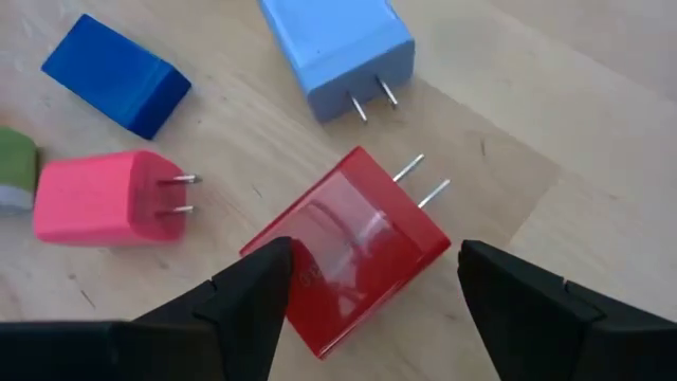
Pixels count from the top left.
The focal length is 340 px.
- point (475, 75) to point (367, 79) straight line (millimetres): 46
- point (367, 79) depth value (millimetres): 128
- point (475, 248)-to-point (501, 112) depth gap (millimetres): 39
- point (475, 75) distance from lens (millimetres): 138
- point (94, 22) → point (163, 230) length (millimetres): 97
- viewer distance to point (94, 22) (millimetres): 145
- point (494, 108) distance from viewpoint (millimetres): 134
